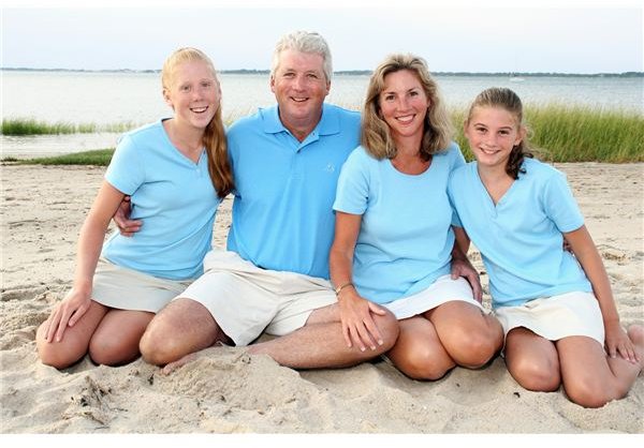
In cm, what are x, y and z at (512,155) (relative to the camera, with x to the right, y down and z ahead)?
(93, -33, 347)

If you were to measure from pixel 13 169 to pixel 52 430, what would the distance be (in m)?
8.35

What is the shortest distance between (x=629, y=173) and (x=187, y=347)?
328 inches

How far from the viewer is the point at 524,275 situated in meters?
3.37

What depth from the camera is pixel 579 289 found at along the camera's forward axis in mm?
3318

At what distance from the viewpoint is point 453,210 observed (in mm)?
3564

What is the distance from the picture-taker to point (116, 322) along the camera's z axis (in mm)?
3447

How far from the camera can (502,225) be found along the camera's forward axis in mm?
3371

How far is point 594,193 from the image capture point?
8.21 meters

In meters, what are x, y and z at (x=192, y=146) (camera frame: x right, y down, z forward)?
(-0.65, -0.39, 3.62)

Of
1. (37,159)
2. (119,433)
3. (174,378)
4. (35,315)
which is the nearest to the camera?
(119,433)

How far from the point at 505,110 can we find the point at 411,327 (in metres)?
1.12

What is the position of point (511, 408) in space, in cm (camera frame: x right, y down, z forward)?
(77, 76, 292)

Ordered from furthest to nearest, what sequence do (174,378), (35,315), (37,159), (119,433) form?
(37,159), (35,315), (174,378), (119,433)

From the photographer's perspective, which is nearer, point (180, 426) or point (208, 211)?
point (180, 426)

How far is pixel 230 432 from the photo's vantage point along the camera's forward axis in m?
2.65

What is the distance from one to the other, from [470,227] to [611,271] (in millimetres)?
1897

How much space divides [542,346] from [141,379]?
5.90 feet

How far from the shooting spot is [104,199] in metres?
3.49

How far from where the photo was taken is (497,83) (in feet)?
220

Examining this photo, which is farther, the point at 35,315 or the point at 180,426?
the point at 35,315

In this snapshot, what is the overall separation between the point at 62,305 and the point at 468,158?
773 centimetres

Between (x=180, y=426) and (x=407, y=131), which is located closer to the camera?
(x=180, y=426)
